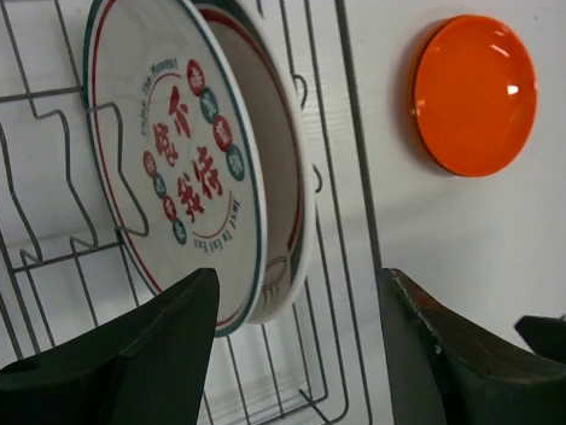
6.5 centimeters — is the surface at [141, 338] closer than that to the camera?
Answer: No
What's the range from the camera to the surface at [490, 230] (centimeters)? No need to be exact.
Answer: 50 centimeters
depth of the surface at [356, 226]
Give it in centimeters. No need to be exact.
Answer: 44 centimeters
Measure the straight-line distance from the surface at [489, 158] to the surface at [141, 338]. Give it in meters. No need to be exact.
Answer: 0.44 meters
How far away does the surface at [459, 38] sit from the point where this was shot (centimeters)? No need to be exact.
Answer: 44 centimeters
